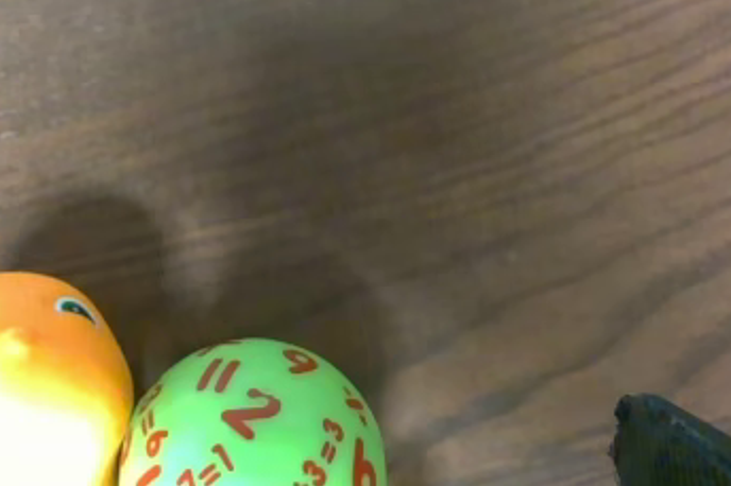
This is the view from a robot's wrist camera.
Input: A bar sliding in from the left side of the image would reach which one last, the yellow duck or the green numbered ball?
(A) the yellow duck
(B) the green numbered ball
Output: B
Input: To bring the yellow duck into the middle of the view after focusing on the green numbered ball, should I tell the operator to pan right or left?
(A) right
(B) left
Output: B
